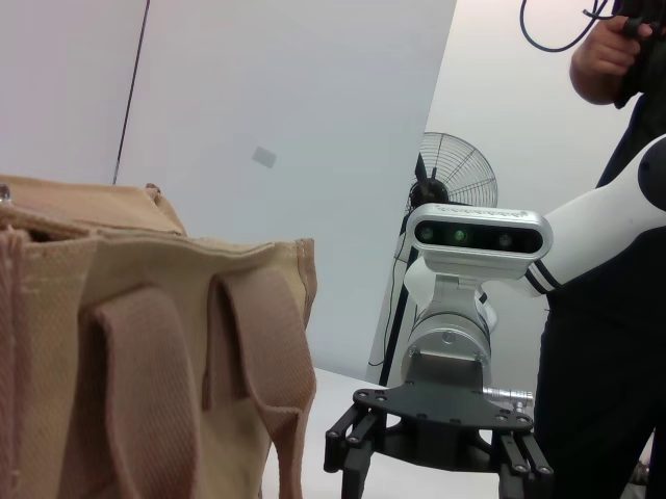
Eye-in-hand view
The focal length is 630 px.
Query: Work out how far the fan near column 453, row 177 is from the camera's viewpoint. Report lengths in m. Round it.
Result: 2.48 m.
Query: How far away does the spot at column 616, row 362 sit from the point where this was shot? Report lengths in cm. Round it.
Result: 98 cm.
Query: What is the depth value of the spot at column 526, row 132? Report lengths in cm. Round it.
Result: 243 cm.
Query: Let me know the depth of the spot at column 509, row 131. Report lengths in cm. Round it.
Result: 244 cm.
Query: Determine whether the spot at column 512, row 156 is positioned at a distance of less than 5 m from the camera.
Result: Yes.
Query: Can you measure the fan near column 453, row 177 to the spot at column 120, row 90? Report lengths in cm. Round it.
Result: 181 cm.
